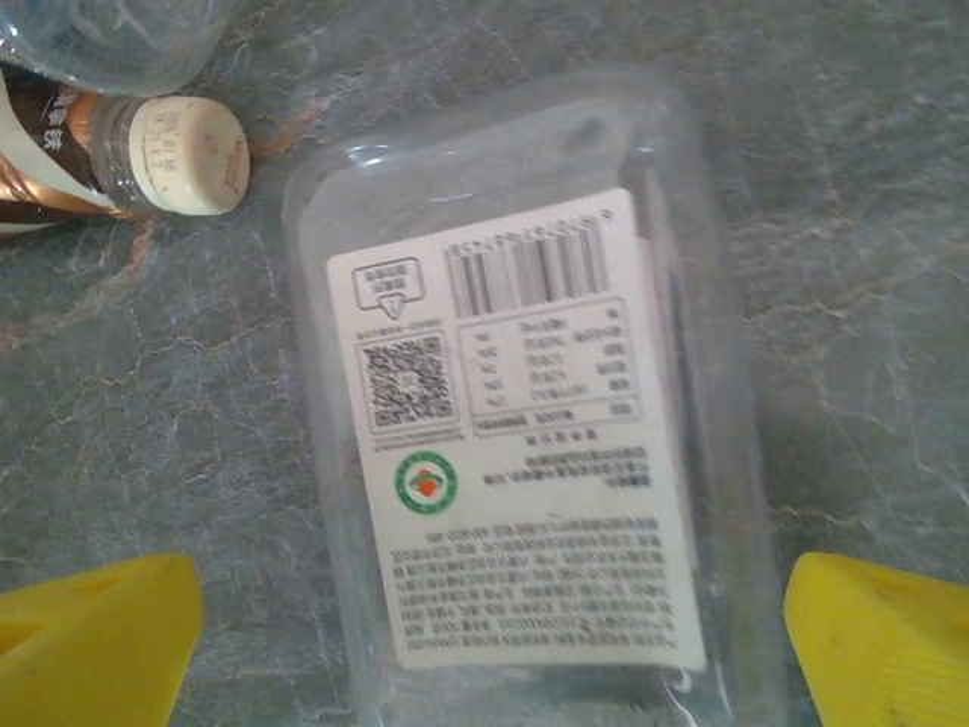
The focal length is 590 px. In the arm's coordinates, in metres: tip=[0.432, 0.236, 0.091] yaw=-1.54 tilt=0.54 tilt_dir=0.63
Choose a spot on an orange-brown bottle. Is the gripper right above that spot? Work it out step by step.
Orange-brown bottle: pixel (82, 152)
Going straight down, the gripper lands at: (575, 485)
Offset right in the picture ≈ -0.125 m
Offset up in the picture ≈ 0.090 m
Picture right, in the arm's axes = (cos(yaw), sin(yaw)) = (cos(-1.54), sin(-1.54)) = (0.031, -1.000)
Picture up, in the arm's axes = (-sin(yaw), cos(yaw)) = (1.000, 0.031)
Move = offset right × picture right + offset up × picture up = -0.125 × (0.031, -1.000) + 0.090 × (1.000, 0.031) = (0.086, 0.128) m
New position = tip + move = (0.432, 0.236) + (0.086, 0.128) = (0.518, 0.364) m
Length of the move = √(0.086² + 0.128²) = 0.154 m
Lined up (within 0.02 m)? 0.154 ≥ 0.02, so no
